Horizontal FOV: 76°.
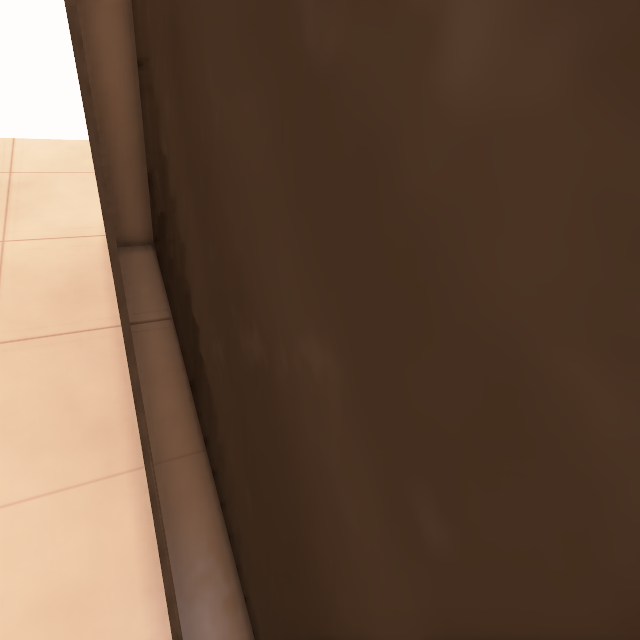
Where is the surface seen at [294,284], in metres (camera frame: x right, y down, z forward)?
(-0.013, -0.018, 0.213)

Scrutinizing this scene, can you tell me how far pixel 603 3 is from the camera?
6.9 cm

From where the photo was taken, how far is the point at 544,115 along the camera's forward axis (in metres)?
0.081

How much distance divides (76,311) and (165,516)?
44.8cm

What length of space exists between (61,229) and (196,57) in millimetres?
807

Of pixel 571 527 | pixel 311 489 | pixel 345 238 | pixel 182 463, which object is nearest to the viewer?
pixel 571 527

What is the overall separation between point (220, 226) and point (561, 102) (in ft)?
0.972

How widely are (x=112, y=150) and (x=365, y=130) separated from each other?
83.3 cm

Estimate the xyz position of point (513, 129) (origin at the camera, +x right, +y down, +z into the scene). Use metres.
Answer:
(0.041, -0.041, 0.088)

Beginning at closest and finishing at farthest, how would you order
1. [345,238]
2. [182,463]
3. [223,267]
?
1. [345,238]
2. [223,267]
3. [182,463]

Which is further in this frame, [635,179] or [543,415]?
[543,415]

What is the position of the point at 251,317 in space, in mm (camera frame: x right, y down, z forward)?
(-50, -2, 298)

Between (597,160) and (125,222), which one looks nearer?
(597,160)

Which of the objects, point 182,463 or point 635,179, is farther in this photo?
point 182,463

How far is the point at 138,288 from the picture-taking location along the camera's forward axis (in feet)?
2.886

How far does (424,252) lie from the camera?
11.9cm

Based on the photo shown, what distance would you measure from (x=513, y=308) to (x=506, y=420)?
2.8 centimetres

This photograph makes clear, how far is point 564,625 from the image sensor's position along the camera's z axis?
0.095 m

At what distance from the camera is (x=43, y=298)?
0.809 m

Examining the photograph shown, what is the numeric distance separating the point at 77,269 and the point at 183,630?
712 millimetres

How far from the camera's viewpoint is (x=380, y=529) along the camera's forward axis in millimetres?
169

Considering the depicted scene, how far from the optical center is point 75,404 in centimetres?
67.2

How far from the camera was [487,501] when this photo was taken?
0.111m
